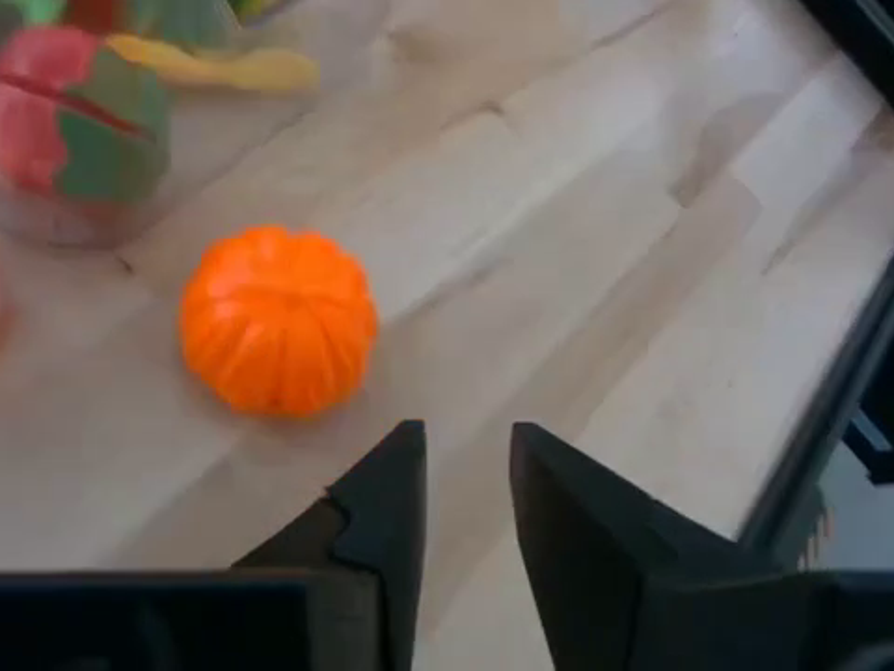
Tell me whether the jaws would still fall short of the orange pumpkin at (x=278, y=317) once pushed 1 in along their axis. Write 1 for yes and 0 for no. 1
Gripper aimed at the orange pumpkin at (x=278, y=317), within 0.9 in? Write 1 for yes and 0 for no. 0
